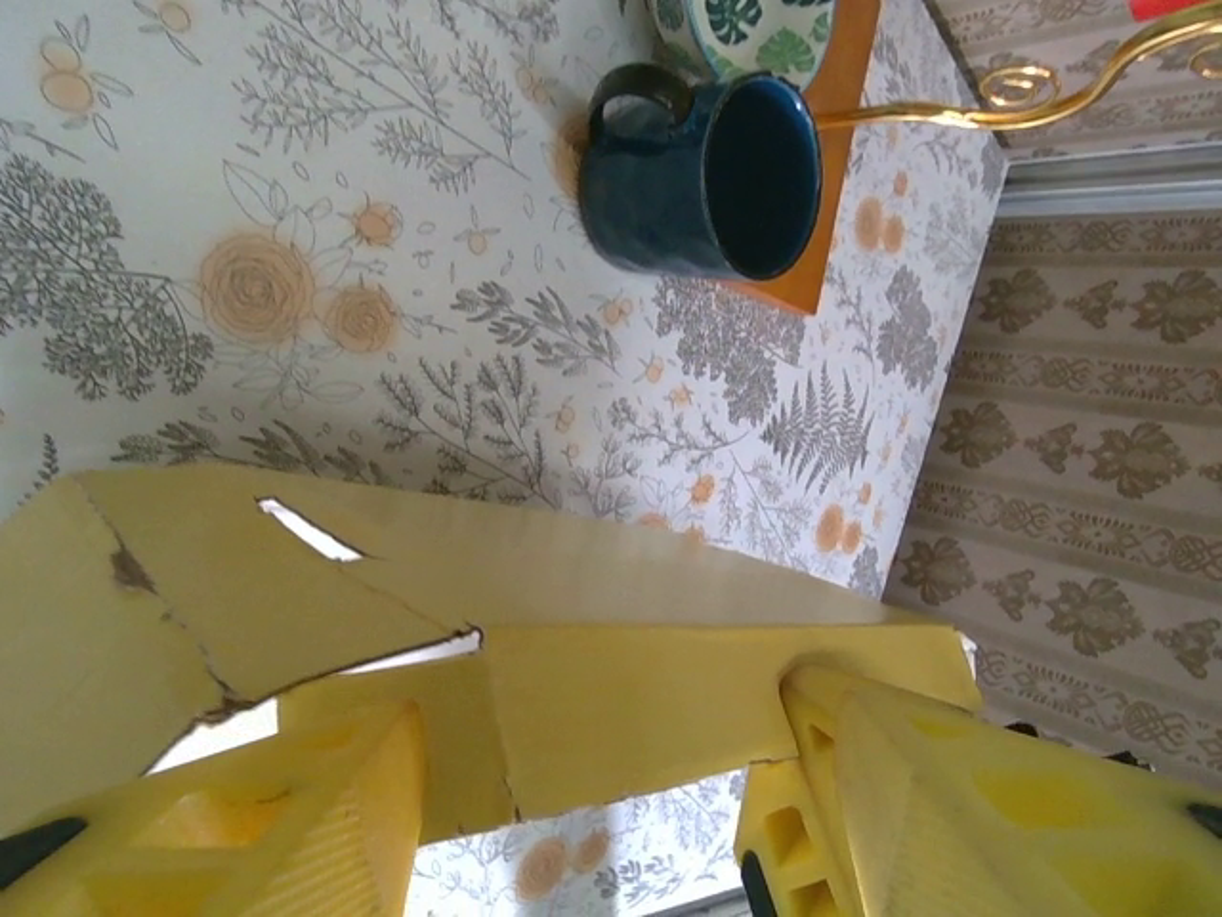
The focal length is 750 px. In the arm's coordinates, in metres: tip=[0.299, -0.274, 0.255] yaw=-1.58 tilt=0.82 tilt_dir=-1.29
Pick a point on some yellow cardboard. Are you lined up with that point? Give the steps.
Yellow cardboard: pixel (214, 610)
Going straight down, the gripper lands at: (506, 662)
Gap right in the image ≈ -0.030 m
Gap up in the image ≈ 0.008 m
Image right, in the arm's axes = (cos(yaw), sin(yaw)) = (cos(-1.58), sin(-1.58)) = (-0.009, -1.000)
Image up, in the arm's axes = (-sin(yaw), cos(yaw)) = (1.000, -0.009)
Move = gap right × image right + gap up × image up = -0.030 × (-0.009, -1.000) + 0.008 × (1.000, -0.009) = (0.008, 0.030) m
New position = tip + move = (0.299, -0.274) + (0.008, 0.030) = (0.307, -0.244) m
Length of the move = √(0.008² + 0.030²) = 0.031 m
Lined up (within 0.02 m)? 0.031 ≥ 0.02, so no
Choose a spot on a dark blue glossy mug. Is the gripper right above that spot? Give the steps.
Dark blue glossy mug: pixel (701, 176)
Going straight down, the gripper lands at: (506, 662)
Gap right in the image ≈ 0.193 m
Gap up in the image ≈ 0.094 m
Image right, in the arm's axes = (cos(yaw), sin(yaw)) = (cos(-1.58), sin(-1.58)) = (-0.009, -1.000)
Image up, in the arm's axes = (-sin(yaw), cos(yaw)) = (1.000, -0.009)
Move = gap right × image right + gap up × image up = 0.193 × (-0.009, -1.000) + 0.094 × (1.000, -0.009) = (0.092, -0.194) m
New position = tip + move = (0.299, -0.274) + (0.092, -0.194) = (0.391, -0.468) m
Length of the move = √(0.092² + (-0.194)²) = 0.215 m
Lined up (within 0.02 m)? 0.215 ≥ 0.02, so no
